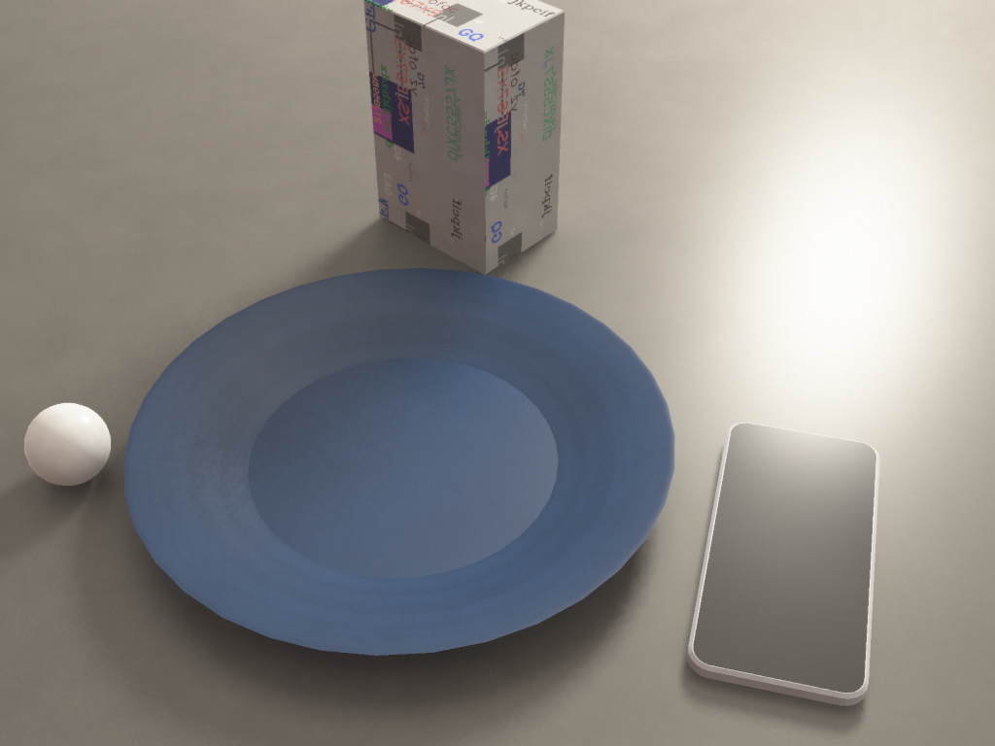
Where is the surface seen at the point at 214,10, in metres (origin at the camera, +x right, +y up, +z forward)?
(-0.223, 0.285, 1.024)

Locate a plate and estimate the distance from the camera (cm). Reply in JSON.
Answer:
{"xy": [399, 461], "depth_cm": 64.3}

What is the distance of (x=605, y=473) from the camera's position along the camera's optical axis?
2.055 ft

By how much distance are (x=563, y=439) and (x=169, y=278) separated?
0.265 m

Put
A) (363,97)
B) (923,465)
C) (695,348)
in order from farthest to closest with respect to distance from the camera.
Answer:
(363,97) > (695,348) > (923,465)

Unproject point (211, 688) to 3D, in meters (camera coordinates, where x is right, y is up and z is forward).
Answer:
(-0.120, -0.133, 0.548)

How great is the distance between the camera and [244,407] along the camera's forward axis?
2.189ft

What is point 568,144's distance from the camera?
34.39 inches

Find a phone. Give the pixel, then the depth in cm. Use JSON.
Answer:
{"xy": [789, 565], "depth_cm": 58.7}

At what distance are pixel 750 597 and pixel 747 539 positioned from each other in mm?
34

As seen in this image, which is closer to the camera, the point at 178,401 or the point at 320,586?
the point at 320,586

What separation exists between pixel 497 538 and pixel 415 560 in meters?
0.040

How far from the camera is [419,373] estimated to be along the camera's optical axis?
27.27 inches

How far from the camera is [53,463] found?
612mm

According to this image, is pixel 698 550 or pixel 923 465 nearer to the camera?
pixel 698 550

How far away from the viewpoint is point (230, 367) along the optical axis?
0.680 m

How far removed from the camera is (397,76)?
0.727m

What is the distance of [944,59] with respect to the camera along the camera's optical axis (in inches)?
37.86

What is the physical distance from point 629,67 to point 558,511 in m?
0.450
